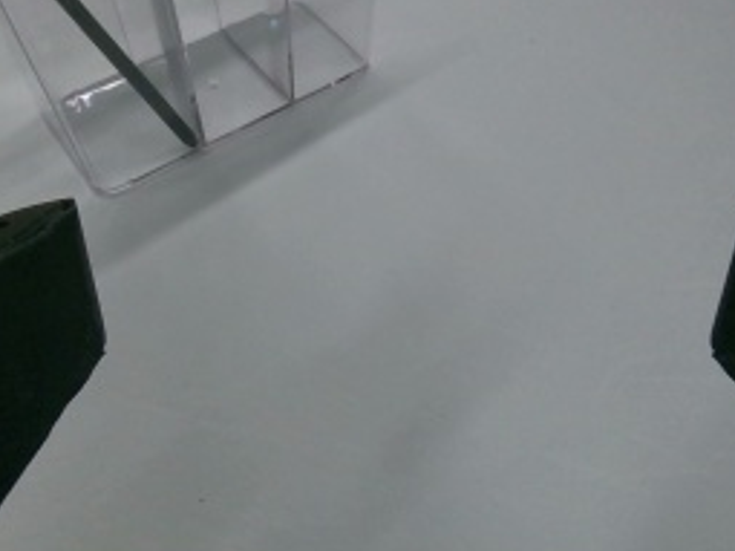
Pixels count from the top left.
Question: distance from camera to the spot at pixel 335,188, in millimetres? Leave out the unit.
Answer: 239

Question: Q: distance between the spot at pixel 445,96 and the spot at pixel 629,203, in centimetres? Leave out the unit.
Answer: 8.8

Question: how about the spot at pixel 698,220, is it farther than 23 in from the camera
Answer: no

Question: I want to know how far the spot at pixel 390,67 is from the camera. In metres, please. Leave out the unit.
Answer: 0.277

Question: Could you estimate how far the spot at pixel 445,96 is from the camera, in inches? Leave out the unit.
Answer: 10.6

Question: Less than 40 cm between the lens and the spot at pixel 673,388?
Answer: yes

